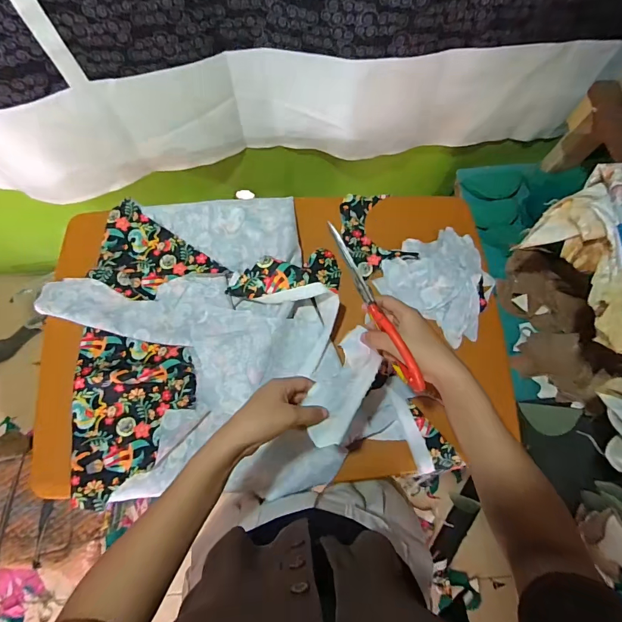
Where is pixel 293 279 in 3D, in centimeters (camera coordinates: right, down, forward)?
(-2.7, -4.8, 58.7)

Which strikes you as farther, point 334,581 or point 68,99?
point 68,99

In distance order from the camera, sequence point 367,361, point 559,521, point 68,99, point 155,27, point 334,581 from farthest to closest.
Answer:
point 68,99 → point 155,27 → point 367,361 → point 559,521 → point 334,581

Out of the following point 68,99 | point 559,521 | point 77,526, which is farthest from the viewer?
point 77,526

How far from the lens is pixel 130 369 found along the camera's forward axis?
57.4cm

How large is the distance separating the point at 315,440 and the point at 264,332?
211 millimetres

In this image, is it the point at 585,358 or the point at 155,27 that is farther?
the point at 585,358

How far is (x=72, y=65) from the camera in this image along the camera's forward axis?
56.3 cm

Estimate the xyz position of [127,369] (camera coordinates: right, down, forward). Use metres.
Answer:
(-0.277, 0.089, 0.574)

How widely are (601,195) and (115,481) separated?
78.4 cm

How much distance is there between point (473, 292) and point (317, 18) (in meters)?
0.490

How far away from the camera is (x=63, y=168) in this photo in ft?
2.368

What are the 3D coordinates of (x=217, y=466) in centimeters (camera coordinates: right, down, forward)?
(-9.0, 15.0, 36.5)

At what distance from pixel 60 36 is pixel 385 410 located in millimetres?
705

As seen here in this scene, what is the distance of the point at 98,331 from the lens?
2.010 ft

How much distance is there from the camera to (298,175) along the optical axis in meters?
0.958

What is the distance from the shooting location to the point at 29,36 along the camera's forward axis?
511 mm

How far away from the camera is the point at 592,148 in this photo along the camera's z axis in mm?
725

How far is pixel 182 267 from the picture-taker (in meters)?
0.658

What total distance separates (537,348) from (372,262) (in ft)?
1.211

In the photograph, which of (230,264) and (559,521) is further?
(230,264)

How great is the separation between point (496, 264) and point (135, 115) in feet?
2.446

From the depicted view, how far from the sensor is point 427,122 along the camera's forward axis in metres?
0.750
